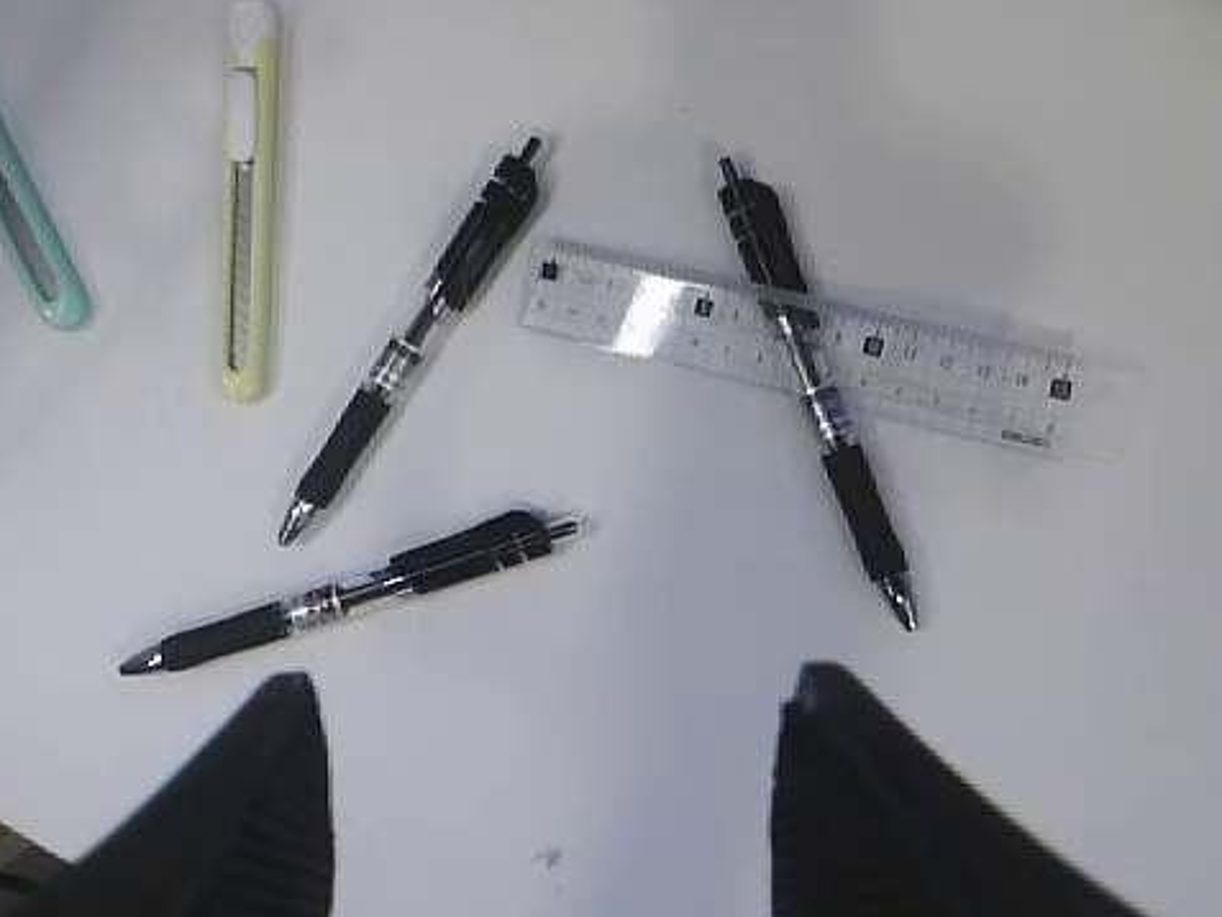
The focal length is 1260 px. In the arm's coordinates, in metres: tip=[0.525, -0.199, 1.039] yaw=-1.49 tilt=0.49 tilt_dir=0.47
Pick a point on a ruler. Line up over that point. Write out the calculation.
Ruler: at (795, 347)
Where the gripper would land: (696, 548)
Error right in the image ≈ 0.030 m
Error up in the image ≈ 0.059 m
Image right, in the arm's axes = (cos(yaw), sin(yaw)) = (cos(-1.49), sin(-1.49)) = (0.081, -0.997)
Image up, in the arm's axes = (-sin(yaw), cos(yaw)) = (0.997, 0.081)
Move = error right × image right + error up × image up = 0.030 × (0.081, -0.997) + 0.059 × (0.997, 0.081) = (0.061, -0.025) m
Target = tip + move = (0.525, -0.199) + (0.061, -0.025) = (0.586, -0.224) m
Length of the move = √(0.061² + (-0.025)²) = 0.066 m
Lined up to begin with (within 0.02 m)? 0.066 ≥ 0.02, so no
